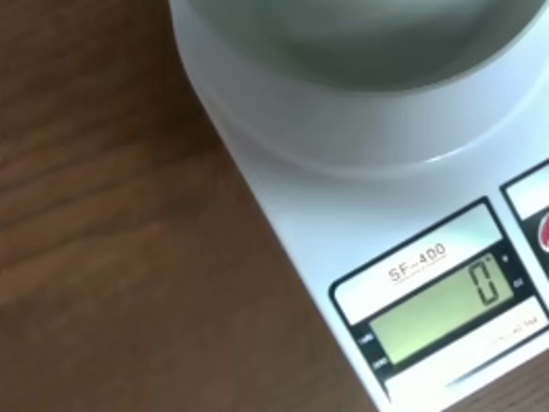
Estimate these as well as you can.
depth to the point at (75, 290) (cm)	28.3
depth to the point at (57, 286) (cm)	28.4
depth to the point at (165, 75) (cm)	28.7
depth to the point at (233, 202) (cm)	27.7
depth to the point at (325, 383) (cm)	26.3
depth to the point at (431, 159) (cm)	23.1
